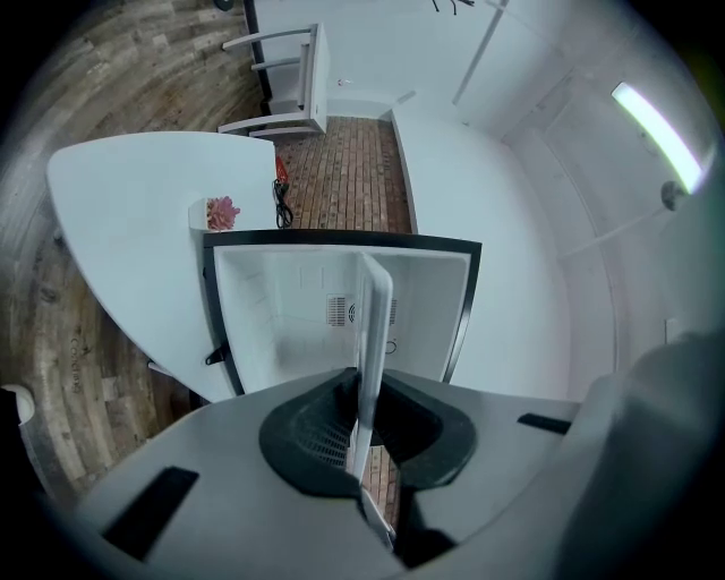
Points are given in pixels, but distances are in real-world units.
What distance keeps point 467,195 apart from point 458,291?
1.27 meters

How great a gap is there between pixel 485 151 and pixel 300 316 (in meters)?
2.38

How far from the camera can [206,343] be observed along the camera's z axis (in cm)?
23.4

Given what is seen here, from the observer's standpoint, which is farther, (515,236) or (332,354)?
(515,236)

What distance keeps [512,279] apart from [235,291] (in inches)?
58.11

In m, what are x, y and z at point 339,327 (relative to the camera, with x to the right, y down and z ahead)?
(-0.065, 0.118, 0.486)

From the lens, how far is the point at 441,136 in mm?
1287

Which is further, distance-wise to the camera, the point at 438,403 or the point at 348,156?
the point at 348,156

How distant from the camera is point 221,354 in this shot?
0.25 meters

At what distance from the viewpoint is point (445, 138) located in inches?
50.57

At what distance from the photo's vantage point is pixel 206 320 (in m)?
0.24

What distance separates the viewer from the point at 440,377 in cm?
31.2

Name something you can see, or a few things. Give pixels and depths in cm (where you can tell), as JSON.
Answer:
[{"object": "white shelf", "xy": [373, 330]}, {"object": "black cable", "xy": [281, 203]}, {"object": "brick wall", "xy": [346, 171], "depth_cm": 119.7}, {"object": "fridge", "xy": [284, 312], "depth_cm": 45.3}, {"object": "wooden floor", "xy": [68, 330]}, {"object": "small vent", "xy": [341, 312], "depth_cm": 47.5}]

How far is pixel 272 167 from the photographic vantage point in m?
0.45

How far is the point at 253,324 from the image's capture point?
1.085 feet

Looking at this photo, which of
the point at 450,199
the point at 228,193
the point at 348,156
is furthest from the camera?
the point at 348,156

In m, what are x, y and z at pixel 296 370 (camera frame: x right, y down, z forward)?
(-0.202, 0.259, 0.479)

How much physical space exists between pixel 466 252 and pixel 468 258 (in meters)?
0.01
